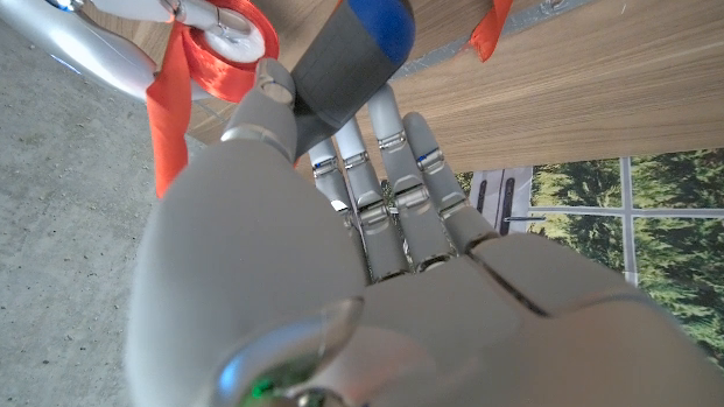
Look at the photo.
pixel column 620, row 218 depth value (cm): 37
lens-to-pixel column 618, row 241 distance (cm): 36
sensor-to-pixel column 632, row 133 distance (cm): 36
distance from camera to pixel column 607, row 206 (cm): 38
